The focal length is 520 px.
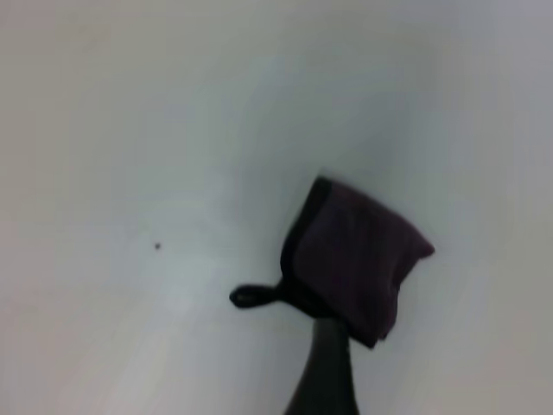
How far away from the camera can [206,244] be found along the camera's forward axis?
0.426 metres

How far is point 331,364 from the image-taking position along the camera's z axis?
0.331 feet

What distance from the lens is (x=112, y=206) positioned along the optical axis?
416mm

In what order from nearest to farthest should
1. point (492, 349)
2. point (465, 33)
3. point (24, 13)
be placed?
point (24, 13) → point (465, 33) → point (492, 349)

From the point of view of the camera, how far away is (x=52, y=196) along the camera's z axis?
41.0 centimetres

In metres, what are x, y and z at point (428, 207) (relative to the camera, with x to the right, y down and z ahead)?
(0.131, -0.004, 0.441)

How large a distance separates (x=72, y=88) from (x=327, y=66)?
7.77 inches

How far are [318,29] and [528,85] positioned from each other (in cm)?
18.0

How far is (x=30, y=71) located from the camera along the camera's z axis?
39.8 cm

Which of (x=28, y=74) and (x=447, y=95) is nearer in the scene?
(x=28, y=74)

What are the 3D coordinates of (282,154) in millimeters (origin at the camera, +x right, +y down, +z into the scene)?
(8, -47, 424)

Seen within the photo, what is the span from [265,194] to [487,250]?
19.6cm

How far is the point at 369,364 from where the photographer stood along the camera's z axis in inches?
17.81

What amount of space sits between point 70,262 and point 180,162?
0.385 feet

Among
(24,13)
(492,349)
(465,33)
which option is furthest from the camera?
(492,349)

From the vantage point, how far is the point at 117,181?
41.4 cm

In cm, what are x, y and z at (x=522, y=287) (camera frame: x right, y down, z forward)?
(21.6, 6.5, 45.8)

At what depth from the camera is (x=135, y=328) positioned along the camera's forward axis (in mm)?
429

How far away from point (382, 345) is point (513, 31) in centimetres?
28.1

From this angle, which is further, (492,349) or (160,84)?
(492,349)

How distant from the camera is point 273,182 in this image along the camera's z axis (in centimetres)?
42.6

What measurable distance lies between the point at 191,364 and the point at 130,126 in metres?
0.199

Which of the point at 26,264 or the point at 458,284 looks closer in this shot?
the point at 26,264
